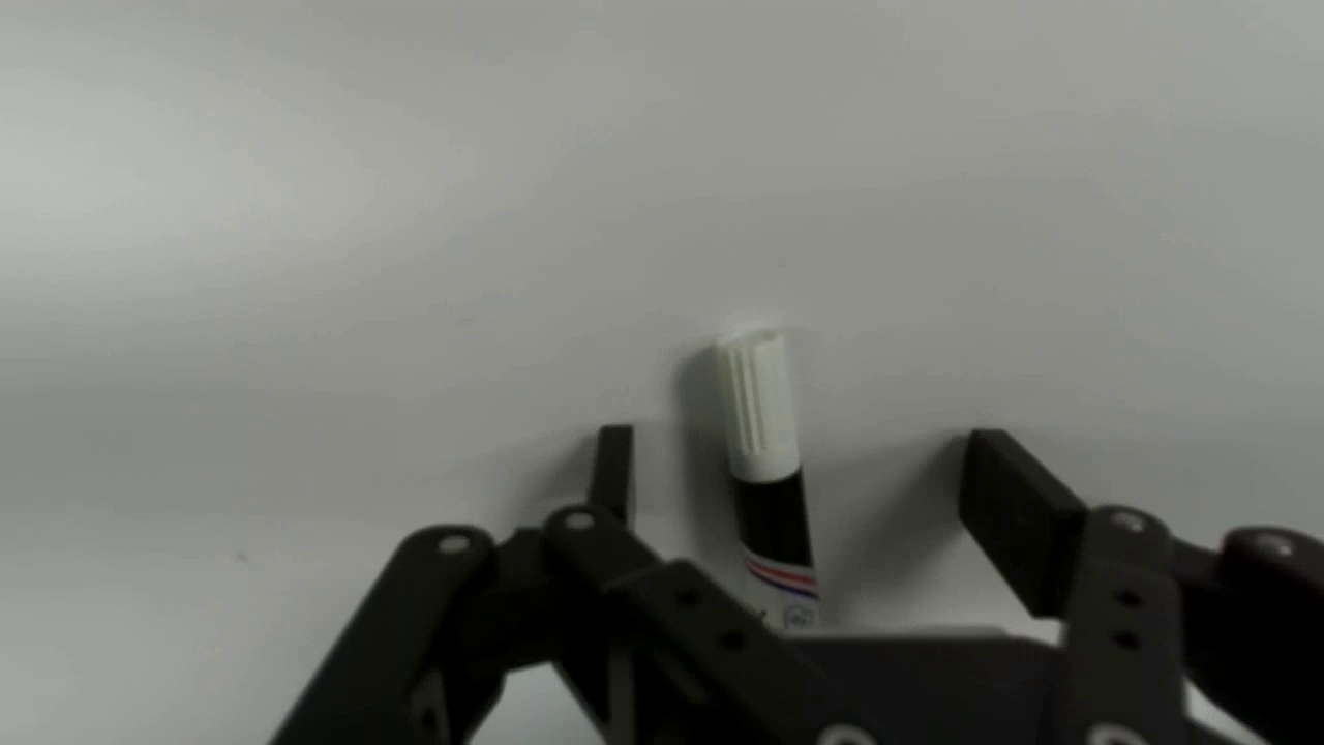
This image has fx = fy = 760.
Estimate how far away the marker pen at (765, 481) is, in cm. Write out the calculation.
Physical size ≈ 1.4 cm
Edge pixels: (734, 485), (801, 477)
Size in pixels = √((801 − 734)² + (485 − 477)²) = 67 px
Depth = focal length × physical size ÷ size in pixels = 760 × 1.4 ÷ 67 = 15.9 cm
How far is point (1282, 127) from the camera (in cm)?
14.5
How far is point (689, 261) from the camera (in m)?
0.15
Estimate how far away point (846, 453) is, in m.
0.17
